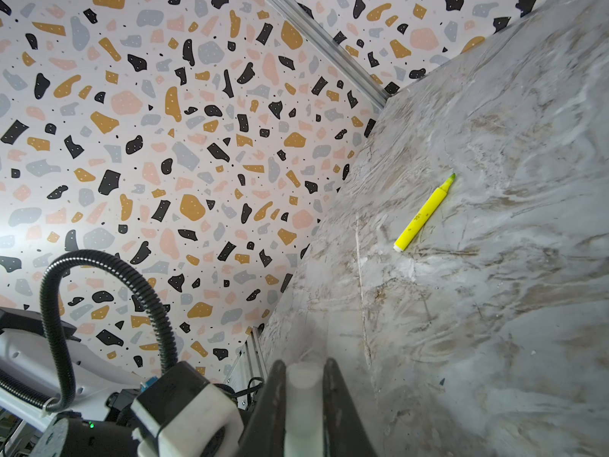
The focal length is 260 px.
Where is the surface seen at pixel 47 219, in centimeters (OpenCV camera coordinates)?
(-57.3, -1.8, 57.2)

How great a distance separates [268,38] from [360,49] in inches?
9.52

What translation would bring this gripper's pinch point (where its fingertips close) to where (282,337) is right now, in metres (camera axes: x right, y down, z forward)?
(-0.046, 0.169, 0.458)

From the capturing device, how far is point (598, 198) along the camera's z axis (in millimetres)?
207

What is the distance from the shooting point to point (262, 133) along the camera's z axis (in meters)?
0.691

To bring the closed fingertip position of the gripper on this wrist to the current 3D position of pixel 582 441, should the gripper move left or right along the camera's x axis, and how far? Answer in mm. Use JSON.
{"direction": "right", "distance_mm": 170}

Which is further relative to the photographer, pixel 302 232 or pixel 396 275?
pixel 302 232

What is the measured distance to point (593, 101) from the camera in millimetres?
248

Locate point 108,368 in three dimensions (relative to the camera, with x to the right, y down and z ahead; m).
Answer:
(-0.274, 0.184, 0.362)

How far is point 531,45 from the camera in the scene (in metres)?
0.354

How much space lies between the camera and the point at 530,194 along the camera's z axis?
10.05 inches

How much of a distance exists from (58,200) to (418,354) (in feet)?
2.490

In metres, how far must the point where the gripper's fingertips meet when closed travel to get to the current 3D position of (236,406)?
0.060

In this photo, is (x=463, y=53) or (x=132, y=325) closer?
(x=463, y=53)

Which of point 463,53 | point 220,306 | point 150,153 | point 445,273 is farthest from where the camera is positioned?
point 220,306

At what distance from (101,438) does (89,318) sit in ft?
1.894

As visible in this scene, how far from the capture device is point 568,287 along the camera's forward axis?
197 mm

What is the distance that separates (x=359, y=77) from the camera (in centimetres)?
72.6

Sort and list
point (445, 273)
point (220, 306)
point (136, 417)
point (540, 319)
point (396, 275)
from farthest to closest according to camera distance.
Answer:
1. point (220, 306)
2. point (396, 275)
3. point (445, 273)
4. point (540, 319)
5. point (136, 417)

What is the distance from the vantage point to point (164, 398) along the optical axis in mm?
130

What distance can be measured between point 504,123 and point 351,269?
11.42 inches

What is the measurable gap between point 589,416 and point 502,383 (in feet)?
0.158

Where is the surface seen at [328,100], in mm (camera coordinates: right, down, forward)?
(70, -344, 732)

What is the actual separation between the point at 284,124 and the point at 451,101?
0.409 meters

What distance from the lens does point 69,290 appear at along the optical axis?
23.37 inches

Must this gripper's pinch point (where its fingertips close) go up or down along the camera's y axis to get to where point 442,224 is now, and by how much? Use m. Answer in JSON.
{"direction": "up", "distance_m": 0.055}

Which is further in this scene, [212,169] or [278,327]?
[212,169]
